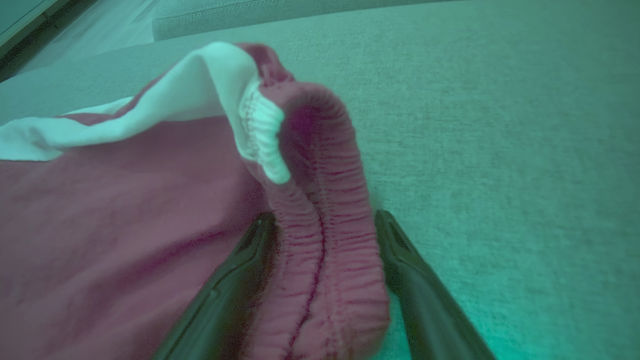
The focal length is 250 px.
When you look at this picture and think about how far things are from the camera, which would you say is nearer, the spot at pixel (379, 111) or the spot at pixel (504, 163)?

the spot at pixel (504, 163)

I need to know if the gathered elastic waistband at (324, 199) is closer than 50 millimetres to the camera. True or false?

false

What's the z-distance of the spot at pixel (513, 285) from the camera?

78 millimetres

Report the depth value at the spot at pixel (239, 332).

69 millimetres

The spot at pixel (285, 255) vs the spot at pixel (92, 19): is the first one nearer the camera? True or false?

true

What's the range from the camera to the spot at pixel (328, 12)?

360 millimetres

